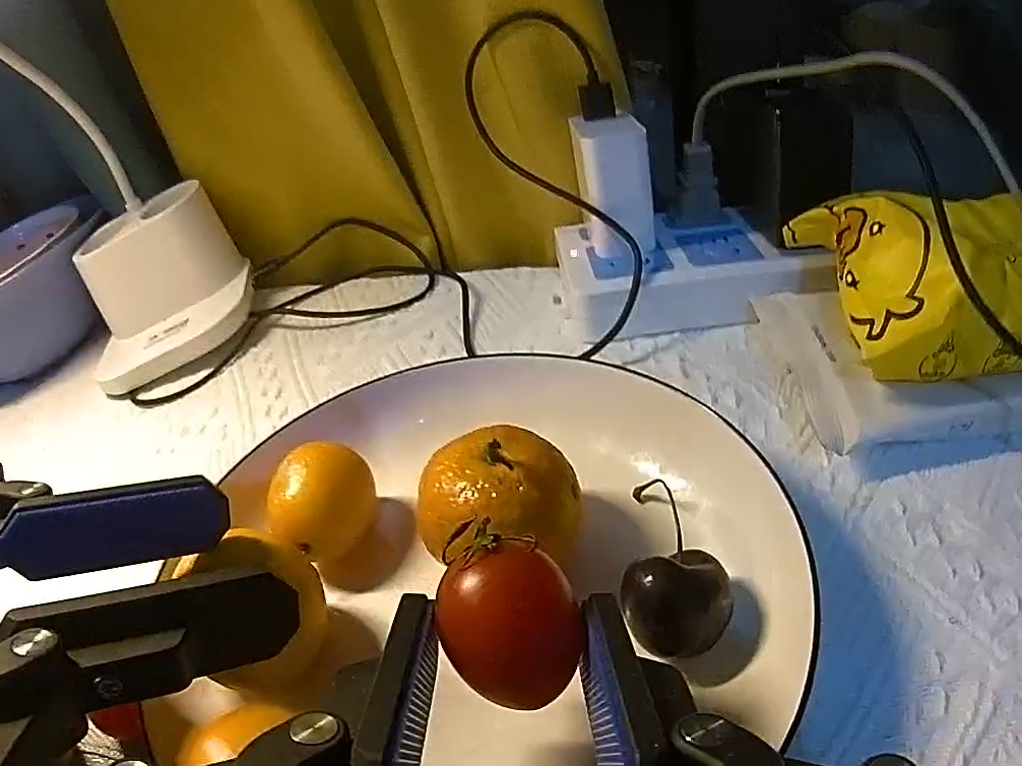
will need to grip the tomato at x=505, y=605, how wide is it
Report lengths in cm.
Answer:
3.1
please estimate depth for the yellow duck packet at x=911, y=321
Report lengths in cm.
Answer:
16.9
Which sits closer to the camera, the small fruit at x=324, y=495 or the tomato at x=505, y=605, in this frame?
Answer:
tomato
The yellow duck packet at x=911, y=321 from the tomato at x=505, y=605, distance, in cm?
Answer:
16.0
